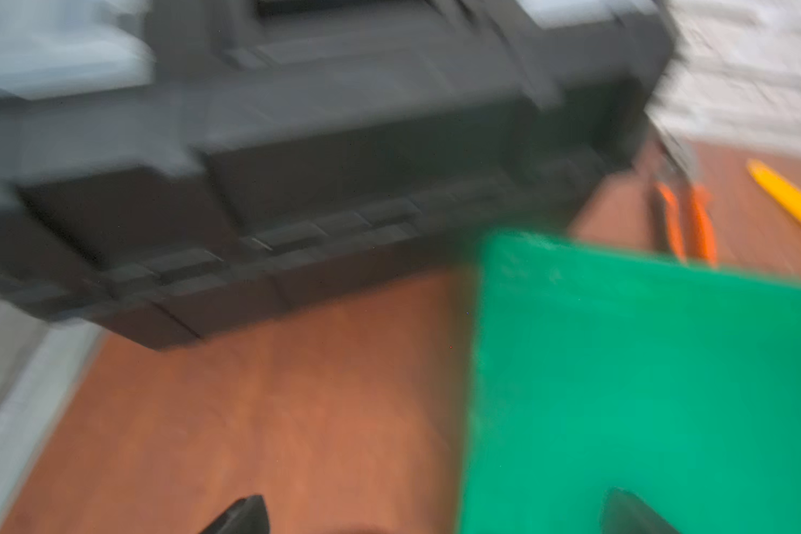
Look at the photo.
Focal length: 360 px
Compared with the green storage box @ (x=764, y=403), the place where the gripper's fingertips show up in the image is lower.
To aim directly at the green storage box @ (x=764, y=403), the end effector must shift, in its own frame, down.
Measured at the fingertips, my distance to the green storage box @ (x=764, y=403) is 33.6cm.
